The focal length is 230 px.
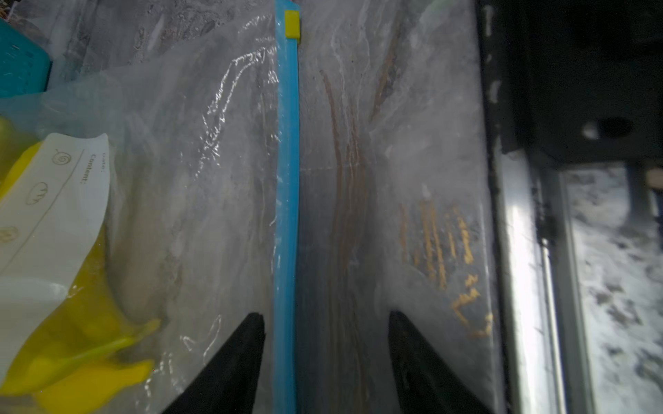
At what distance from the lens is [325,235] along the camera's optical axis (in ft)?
0.377

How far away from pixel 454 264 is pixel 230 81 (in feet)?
0.541

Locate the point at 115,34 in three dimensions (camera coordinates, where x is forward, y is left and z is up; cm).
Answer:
(23.8, 21.8, 15.5)

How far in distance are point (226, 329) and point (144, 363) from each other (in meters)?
0.066

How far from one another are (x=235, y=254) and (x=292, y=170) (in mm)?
57

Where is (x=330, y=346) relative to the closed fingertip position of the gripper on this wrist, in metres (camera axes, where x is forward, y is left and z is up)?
(0.011, -0.002, -0.014)

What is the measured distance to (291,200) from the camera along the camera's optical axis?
12.5 cm

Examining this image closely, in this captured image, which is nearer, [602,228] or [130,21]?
[602,228]

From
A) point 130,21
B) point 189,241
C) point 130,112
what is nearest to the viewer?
point 189,241

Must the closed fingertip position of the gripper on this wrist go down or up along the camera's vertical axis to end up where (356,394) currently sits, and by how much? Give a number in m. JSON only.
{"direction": "down", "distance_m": 0.029}

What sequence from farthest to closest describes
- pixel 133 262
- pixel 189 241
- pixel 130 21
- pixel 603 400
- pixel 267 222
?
1. pixel 130 21
2. pixel 133 262
3. pixel 189 241
4. pixel 267 222
5. pixel 603 400

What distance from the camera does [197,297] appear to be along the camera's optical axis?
142 millimetres

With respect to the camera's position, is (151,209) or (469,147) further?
(151,209)

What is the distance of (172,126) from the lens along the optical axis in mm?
176

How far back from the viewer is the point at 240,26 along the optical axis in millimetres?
161

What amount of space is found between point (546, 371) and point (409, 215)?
2.53 inches

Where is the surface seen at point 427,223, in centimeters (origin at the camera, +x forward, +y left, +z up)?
(9.7, -4.2, -1.1)

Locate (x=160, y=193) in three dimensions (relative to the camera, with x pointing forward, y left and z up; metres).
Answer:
(0.170, 0.122, 0.001)

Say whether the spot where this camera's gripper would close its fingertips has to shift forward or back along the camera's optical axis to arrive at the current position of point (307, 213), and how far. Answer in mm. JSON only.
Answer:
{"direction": "forward", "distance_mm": 25}

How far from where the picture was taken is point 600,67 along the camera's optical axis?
74mm

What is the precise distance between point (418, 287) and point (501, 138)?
6.4 cm

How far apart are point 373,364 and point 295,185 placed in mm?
86

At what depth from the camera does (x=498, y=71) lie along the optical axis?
0.094 m

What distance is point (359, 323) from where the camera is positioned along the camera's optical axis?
0.337 feet

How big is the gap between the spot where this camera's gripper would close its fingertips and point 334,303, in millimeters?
14

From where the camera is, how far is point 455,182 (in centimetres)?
9.6

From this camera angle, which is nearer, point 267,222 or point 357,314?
point 357,314
